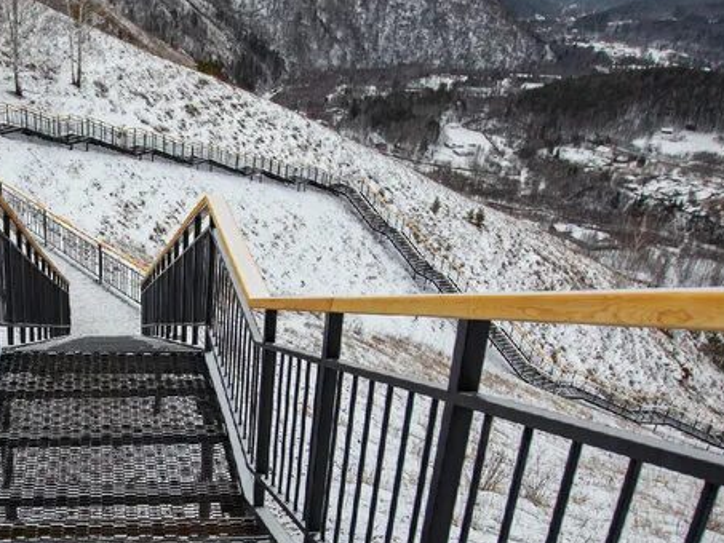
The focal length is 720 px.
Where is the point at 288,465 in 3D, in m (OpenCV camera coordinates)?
(-0.43, 1.09, 3.96)

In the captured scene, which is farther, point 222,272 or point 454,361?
point 222,272

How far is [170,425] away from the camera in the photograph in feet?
16.4

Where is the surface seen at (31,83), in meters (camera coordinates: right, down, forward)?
(-14.54, -8.32, 30.13)

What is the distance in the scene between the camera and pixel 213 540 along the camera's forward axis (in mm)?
3461

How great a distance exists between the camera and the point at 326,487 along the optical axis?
326 cm

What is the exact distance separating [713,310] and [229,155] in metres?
28.4

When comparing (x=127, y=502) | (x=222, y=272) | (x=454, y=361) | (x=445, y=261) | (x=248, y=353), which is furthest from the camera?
(x=445, y=261)

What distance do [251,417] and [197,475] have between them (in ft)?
2.36

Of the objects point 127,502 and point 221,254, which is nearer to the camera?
point 127,502

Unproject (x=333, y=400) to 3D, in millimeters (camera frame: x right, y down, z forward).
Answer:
(-157, 578, 3227)

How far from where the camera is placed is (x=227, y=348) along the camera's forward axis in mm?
5360

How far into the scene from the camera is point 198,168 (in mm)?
27538

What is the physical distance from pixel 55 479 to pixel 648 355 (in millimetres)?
33161

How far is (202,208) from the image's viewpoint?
21.8ft

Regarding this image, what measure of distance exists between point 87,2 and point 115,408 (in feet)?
123

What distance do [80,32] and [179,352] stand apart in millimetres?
32260

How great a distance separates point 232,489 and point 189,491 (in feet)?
0.94

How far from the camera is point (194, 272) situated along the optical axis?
7.32m

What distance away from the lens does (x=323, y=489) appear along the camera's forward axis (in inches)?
126

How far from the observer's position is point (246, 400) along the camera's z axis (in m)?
4.60

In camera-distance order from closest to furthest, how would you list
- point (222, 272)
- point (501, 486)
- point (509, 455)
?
1. point (222, 272)
2. point (501, 486)
3. point (509, 455)

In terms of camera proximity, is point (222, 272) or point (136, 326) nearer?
point (222, 272)
